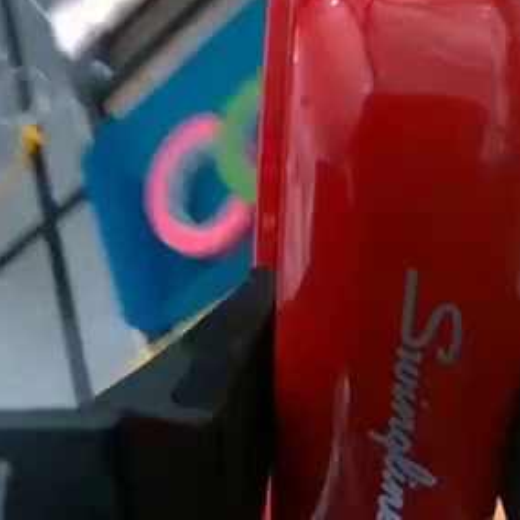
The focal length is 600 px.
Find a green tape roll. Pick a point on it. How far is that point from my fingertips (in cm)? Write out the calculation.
Where the fingertips would meet: at (374, 300), depth ~ 11.0 cm
Green tape roll: at (235, 171), depth ~ 43.9 cm
Ahead = object depth - fingertip depth = 43.9 - 11.0 = 32.9 cm
Right of the fingertips ~ -7.3 cm
Down from the fingertips ~ -3.8 cm
Distance = sqrt(ahead**2 + right**2 + down**2) = sqrt(32.9**2 + (-7.3)**2 + (-3.8)**2) = 33.9 cm
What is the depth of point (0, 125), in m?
2.297
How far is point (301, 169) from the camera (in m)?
0.065
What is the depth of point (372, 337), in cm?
6.7
